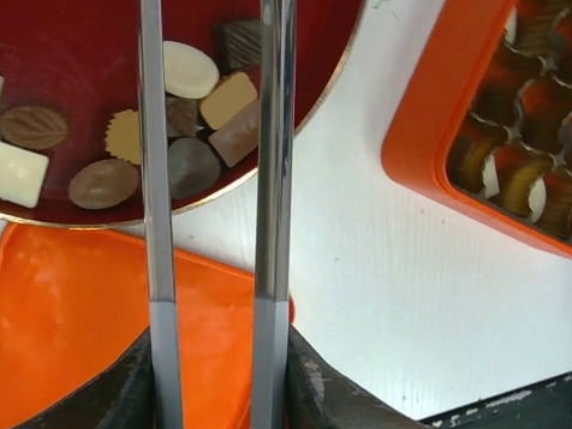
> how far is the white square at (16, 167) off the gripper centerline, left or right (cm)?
left: 10.3 cm
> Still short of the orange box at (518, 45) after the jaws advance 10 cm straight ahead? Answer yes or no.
yes
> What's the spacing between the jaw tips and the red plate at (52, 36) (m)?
around 0.196 m
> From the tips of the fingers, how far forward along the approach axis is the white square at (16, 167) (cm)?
around 12.3 cm
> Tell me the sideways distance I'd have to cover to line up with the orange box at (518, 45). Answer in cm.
right: 17.9 cm
